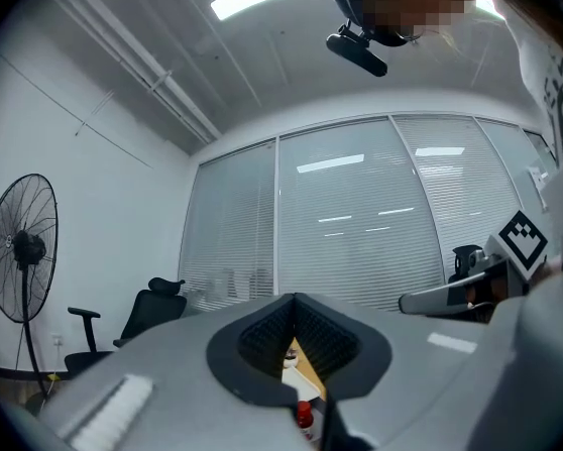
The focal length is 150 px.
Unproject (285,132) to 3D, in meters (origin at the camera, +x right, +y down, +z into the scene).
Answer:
(0.024, -0.936, 1.385)

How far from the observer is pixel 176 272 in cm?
140.1

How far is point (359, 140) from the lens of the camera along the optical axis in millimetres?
1100

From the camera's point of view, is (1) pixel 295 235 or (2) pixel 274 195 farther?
(2) pixel 274 195

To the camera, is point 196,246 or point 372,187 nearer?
point 372,187

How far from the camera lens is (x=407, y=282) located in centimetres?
72.2

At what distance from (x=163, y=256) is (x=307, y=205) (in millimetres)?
1479

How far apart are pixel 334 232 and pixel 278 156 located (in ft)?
2.827

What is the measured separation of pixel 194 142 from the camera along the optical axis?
1968mm

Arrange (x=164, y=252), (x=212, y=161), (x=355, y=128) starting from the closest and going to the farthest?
1. (x=355, y=128)
2. (x=164, y=252)
3. (x=212, y=161)

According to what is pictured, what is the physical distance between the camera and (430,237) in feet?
2.382

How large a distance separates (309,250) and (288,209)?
357 mm

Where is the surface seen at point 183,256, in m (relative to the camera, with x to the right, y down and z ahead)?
(-1.014, 0.324, 1.426)

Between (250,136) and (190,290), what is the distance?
1.717 m

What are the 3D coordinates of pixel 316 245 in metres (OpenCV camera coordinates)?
(0.233, 0.138, 1.002)

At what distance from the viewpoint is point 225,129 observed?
5.981 feet

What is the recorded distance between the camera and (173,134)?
5.361ft

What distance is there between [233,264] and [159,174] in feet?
4.495

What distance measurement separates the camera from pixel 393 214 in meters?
0.860

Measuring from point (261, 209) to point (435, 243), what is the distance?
1293mm

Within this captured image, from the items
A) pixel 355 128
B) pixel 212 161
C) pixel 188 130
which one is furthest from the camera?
pixel 188 130

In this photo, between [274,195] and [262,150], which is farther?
[262,150]

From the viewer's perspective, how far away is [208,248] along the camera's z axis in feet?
4.360
